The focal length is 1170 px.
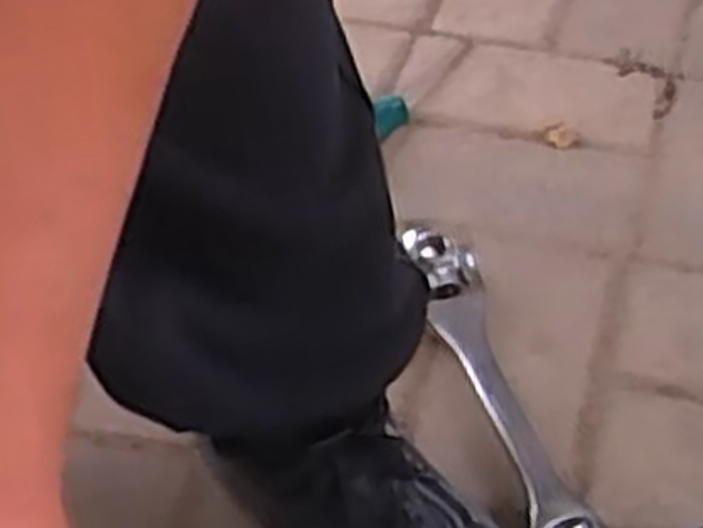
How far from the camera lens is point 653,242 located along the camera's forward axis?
2.342 feet

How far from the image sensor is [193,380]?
0.509 m

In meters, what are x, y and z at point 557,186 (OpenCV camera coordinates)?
(0.137, -0.052, 0.770)

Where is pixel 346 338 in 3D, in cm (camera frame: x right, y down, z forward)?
(-0.1, 3.1, 49.7)

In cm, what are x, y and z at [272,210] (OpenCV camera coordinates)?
(-3.0, -2.2, 49.4)

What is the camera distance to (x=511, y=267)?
73.1 cm

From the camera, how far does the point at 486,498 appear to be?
2.076 ft

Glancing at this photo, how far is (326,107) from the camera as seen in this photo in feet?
1.596

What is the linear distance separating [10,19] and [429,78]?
2.090ft

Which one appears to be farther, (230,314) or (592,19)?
(592,19)

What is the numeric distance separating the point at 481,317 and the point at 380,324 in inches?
7.74

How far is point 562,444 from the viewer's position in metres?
0.644

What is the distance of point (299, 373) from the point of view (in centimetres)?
50.2

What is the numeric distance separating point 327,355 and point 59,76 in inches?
10.42

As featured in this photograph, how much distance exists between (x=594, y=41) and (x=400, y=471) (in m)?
0.441

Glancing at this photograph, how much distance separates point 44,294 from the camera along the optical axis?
0.896 feet

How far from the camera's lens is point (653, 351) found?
2.232ft

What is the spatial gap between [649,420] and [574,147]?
0.747 feet

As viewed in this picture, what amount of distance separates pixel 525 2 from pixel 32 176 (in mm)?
703
